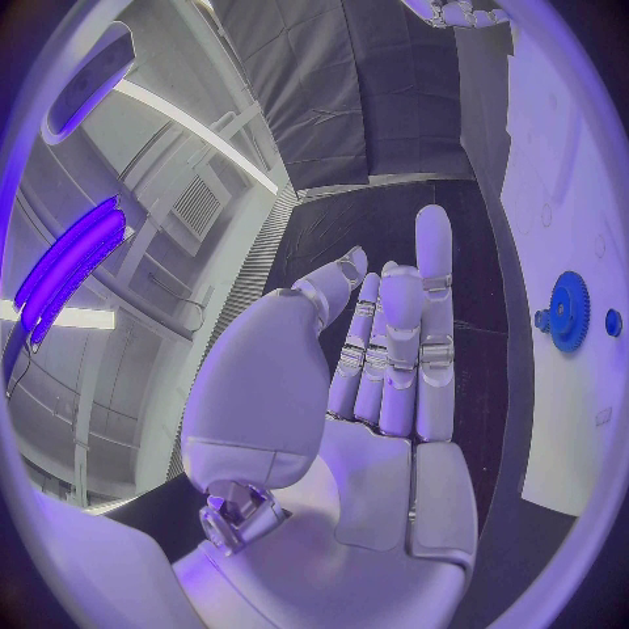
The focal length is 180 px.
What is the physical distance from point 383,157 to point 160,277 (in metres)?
1.906

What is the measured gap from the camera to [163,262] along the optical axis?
1202mm

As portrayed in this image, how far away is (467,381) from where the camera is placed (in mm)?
529

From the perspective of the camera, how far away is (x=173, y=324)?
3.716ft

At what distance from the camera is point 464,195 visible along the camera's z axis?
724 millimetres

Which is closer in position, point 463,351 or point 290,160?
point 463,351

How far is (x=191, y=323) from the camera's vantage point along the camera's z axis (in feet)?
3.984

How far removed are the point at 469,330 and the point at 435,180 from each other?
0.787 metres

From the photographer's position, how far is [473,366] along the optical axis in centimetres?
53.1

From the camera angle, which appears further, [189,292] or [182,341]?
[189,292]

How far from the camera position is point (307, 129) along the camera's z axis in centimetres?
87.2

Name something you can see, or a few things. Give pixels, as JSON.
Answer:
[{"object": "blue gear", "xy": [569, 311]}]

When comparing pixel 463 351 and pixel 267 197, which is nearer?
pixel 463 351

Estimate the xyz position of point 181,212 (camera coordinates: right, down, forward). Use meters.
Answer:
(-1.185, -0.718, 1.179)

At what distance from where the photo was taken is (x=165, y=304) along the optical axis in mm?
1268

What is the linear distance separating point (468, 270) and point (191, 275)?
204.0 cm

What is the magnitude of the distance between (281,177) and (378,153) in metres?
1.220

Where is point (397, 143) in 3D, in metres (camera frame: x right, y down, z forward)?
(0.469, -0.811, 0.795)
